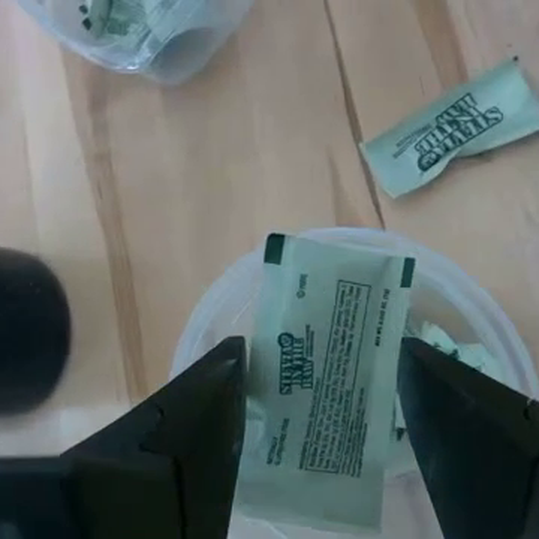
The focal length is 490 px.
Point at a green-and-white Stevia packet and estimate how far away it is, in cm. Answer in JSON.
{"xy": [490, 113], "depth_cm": 17.2}
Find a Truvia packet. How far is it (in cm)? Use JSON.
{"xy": [333, 300], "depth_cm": 9.4}
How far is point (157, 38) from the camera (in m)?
0.198
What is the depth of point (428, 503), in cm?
17.1
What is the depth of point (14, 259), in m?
0.232
